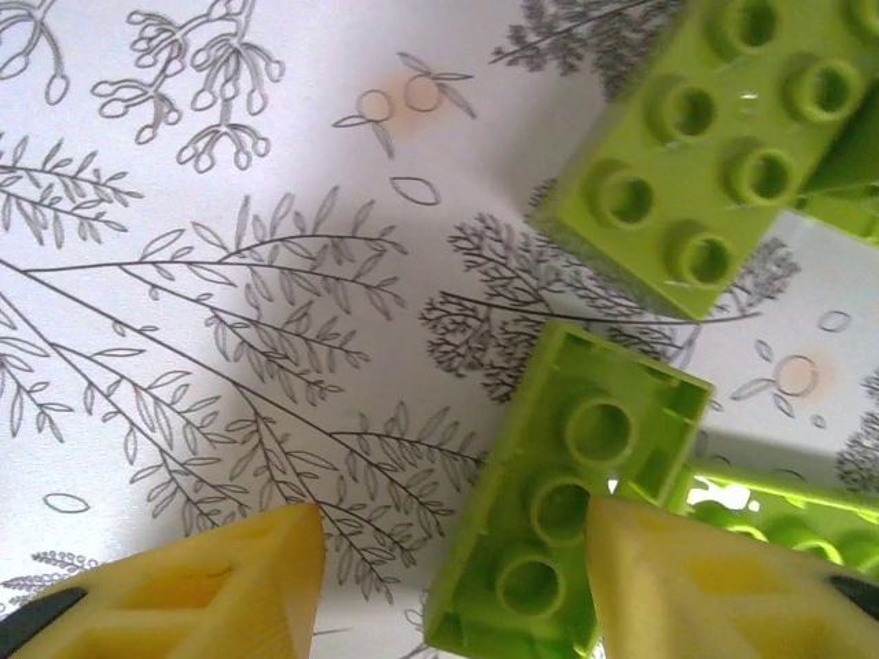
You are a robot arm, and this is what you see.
If the next step is grabbing the green brick at (791, 514), which way, left or right in the camera image, should the gripper head?
=> right
Would a person facing the camera see the green brick at (791, 514) to the right of the lime-green studded lego at (599, 412)?
=> no
